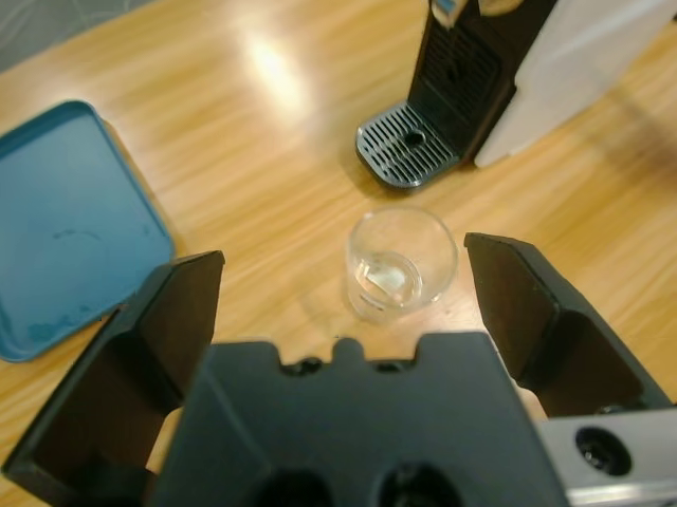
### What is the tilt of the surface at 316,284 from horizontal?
Roughly 0°

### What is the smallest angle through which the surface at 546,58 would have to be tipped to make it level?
Roughly 89°

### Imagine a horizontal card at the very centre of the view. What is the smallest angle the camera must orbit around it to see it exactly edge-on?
Roughly 69°

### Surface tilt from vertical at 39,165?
Roughly 89°

